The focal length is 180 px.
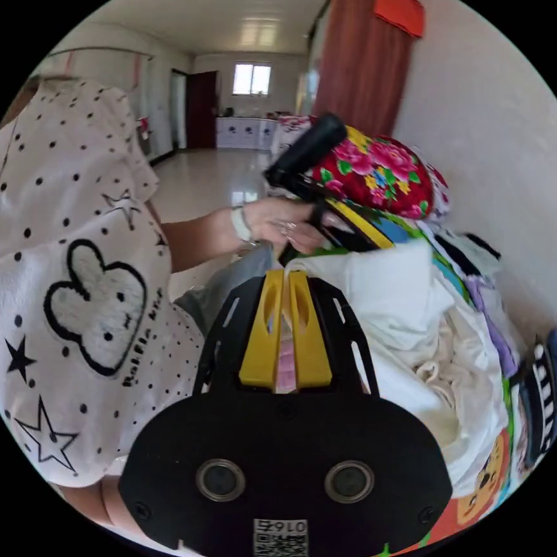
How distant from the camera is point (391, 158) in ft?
2.259

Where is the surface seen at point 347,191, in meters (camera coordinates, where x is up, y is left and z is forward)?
(0.355, -0.278, 0.656)

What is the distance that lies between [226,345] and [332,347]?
4.4cm

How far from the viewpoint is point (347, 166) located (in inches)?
25.54

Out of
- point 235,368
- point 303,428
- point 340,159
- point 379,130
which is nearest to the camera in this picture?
point 303,428

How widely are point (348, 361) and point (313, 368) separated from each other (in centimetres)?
1.4

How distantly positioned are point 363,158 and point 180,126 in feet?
14.225

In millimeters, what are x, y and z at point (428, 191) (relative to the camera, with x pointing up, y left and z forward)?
(437, -756, 655)

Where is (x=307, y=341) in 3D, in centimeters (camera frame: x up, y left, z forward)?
(-2.7, -1.2, 7.4)

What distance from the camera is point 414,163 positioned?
66.8 centimetres

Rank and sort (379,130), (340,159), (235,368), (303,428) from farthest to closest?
(379,130), (340,159), (235,368), (303,428)

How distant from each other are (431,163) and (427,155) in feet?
0.219

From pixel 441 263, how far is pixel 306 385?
2.569 feet

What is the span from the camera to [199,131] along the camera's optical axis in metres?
2.977

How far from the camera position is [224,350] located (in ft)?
0.227

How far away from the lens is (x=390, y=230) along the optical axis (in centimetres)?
59.9

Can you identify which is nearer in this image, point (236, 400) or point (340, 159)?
point (236, 400)

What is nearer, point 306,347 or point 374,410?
point 374,410

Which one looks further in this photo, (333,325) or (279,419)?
(333,325)

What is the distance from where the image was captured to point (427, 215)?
2.339ft

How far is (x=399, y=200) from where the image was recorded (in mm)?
679

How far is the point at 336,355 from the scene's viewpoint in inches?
2.61

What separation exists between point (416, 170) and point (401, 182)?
156mm
